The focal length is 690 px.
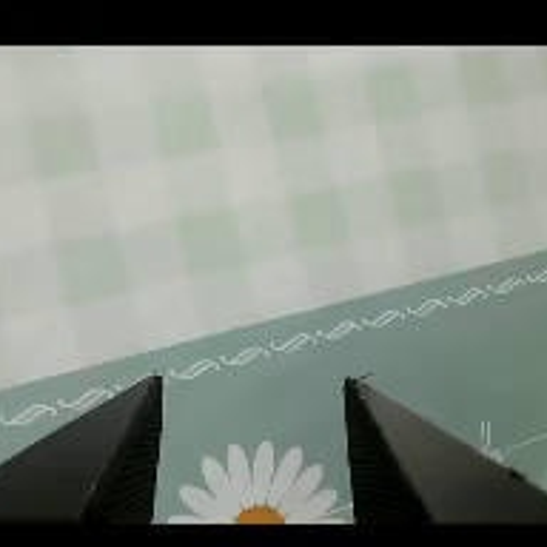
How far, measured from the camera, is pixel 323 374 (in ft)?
1.491

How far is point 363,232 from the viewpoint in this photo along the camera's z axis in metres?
0.476

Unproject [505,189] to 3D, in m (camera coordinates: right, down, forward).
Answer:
(0.173, -0.063, 0.516)

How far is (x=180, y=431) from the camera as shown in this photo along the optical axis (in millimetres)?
421

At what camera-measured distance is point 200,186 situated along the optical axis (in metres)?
0.445

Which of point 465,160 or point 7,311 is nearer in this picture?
point 7,311

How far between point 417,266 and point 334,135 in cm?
10.9

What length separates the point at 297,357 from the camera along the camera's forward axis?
45.1cm

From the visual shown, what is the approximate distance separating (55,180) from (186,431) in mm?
174

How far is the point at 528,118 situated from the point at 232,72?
0.763 ft

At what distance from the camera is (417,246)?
488mm

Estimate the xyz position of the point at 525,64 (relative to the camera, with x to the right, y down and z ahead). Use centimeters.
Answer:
(19.3, -16.1, 53.3)

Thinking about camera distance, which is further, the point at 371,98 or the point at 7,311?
the point at 371,98

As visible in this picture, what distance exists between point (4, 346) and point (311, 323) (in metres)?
0.193

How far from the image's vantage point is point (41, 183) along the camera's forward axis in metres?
0.415

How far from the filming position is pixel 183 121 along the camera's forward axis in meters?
0.446

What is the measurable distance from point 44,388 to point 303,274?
17.9 cm

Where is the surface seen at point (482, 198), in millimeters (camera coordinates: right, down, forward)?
(154, -56, 509)

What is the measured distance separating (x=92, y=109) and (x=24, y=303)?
5.03 inches

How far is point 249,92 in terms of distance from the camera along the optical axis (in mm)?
462

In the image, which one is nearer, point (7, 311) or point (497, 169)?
point (7, 311)
